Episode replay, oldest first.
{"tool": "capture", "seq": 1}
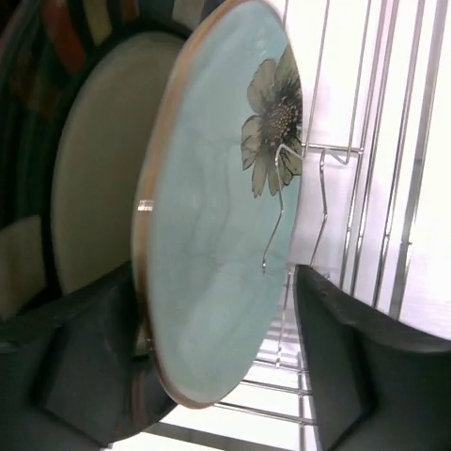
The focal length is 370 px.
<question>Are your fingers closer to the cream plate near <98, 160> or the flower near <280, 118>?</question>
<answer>The cream plate.</answer>
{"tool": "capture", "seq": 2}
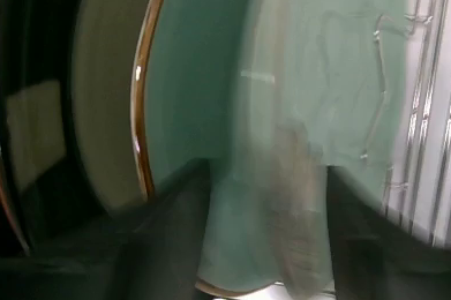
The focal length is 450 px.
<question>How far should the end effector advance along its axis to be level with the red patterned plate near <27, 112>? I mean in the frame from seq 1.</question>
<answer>Approx. 1.1cm.</answer>
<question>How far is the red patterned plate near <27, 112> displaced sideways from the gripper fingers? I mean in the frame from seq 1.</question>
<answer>Left by 5.4cm.</answer>
